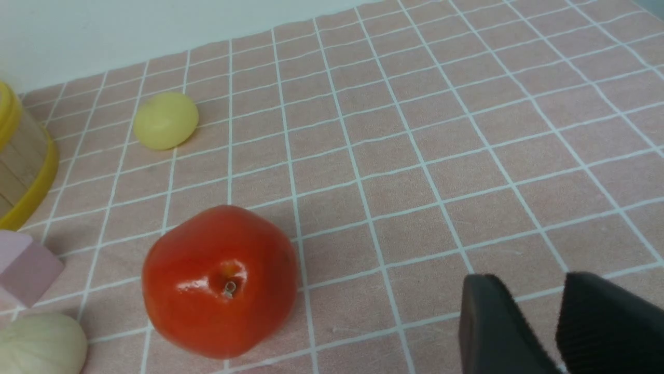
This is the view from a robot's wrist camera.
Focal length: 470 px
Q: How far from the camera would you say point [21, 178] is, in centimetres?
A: 36.8 cm.
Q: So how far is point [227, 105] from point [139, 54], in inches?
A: 6.6 in.
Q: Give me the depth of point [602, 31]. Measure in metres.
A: 0.409 m.
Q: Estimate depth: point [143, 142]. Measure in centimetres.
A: 39.8 cm.
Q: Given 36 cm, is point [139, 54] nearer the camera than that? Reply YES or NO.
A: NO.
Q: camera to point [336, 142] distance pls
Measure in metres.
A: 0.371 m.
